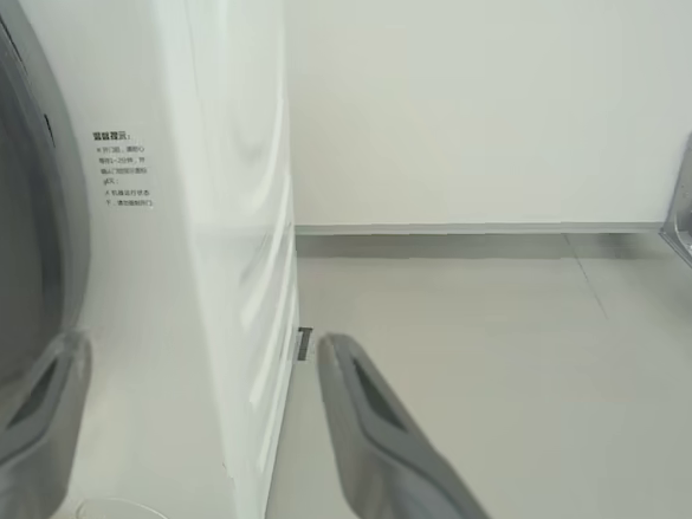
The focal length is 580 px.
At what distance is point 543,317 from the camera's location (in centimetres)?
97.6

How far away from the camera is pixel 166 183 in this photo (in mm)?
336

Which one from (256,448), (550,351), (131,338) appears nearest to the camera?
(131,338)

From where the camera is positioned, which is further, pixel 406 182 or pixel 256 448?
pixel 406 182

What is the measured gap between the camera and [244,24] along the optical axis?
48.8 cm

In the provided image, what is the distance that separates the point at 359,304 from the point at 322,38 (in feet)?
1.377

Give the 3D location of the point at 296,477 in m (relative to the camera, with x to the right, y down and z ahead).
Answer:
(-0.054, 0.256, 0.682)

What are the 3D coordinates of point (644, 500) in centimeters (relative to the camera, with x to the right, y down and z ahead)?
(29.8, 24.8, 66.5)

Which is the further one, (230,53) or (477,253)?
(477,253)

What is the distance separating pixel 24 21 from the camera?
28.8 cm

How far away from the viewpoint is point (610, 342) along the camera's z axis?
91.6 cm

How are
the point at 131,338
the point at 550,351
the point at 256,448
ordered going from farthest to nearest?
the point at 550,351, the point at 256,448, the point at 131,338

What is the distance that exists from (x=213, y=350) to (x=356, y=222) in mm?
747

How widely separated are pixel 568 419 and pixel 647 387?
0.396 feet

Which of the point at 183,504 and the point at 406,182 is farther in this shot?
the point at 406,182

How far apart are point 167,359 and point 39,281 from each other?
4.36 inches

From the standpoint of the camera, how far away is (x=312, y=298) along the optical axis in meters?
1.058

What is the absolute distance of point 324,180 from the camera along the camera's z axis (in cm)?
108.8

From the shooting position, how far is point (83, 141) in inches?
12.74

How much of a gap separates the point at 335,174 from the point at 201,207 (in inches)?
28.74

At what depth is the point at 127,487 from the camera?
47.6 centimetres

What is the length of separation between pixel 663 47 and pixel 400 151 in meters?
0.369

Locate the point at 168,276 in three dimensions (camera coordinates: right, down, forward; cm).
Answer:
(-11.1, 0.9, 36.4)
